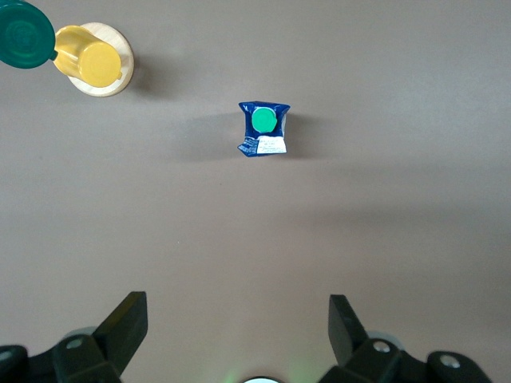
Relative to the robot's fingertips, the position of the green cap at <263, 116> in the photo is higher.
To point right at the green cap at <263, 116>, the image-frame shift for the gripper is up.
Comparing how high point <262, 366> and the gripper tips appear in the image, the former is lower.
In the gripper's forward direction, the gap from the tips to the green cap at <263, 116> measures 25.2 centimeters.
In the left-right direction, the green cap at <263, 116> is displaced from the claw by 1.8 centimeters to the right.
